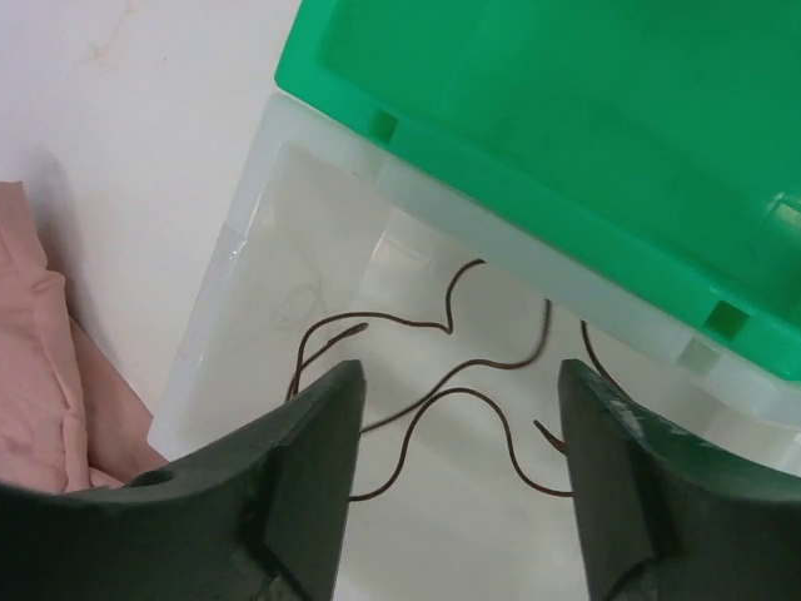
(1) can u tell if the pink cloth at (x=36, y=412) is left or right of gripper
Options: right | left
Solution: left
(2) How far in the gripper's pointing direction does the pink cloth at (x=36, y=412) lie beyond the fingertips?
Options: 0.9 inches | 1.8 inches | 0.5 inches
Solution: 1.8 inches
